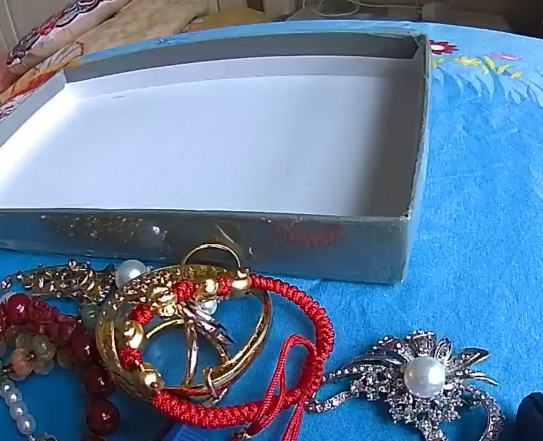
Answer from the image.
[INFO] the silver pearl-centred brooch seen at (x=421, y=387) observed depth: 10.3 centimetres
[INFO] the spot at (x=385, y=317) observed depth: 13.2 centimetres
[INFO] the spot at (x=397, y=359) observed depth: 11.5 centimetres
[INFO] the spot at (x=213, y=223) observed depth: 14.0 centimetres
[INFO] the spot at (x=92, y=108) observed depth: 30.8 centimetres
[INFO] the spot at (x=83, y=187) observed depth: 22.5 centimetres
